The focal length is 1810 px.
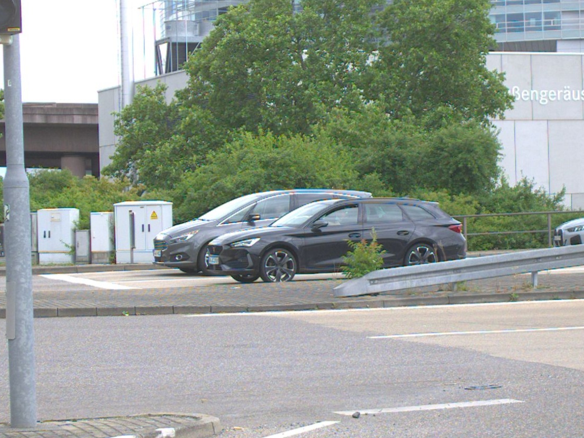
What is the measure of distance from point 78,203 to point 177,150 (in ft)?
86.7

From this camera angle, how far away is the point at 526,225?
168ft

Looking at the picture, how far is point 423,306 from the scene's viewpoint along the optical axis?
81.5 ft

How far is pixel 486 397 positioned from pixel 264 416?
199 centimetres

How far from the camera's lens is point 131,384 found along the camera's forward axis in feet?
49.6

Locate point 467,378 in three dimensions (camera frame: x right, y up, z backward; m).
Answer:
(1.49, -1.34, -15.36)

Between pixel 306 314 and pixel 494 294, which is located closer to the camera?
pixel 306 314

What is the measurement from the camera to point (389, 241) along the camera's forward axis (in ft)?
83.1

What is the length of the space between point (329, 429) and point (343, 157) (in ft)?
132

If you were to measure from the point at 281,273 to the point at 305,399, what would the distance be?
54.5 ft

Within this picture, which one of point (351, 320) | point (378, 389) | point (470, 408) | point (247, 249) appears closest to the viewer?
point (470, 408)

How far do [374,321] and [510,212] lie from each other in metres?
30.7

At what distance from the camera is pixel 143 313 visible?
23390mm

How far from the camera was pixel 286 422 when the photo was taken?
41.3 feet

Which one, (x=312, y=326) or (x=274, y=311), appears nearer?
(x=312, y=326)

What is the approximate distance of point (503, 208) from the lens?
5300 centimetres

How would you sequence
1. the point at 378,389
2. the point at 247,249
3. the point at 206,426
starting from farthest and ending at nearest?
the point at 247,249 → the point at 378,389 → the point at 206,426

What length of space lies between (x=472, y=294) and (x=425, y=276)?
0.73m

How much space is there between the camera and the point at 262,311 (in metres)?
23.9

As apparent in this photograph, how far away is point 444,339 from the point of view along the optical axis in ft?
63.8

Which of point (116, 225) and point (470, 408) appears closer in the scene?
point (470, 408)

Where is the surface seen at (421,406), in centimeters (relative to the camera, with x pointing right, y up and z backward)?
(97, -139, -1350)

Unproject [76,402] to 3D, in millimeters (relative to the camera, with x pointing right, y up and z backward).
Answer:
(-1671, -1417, -13999)
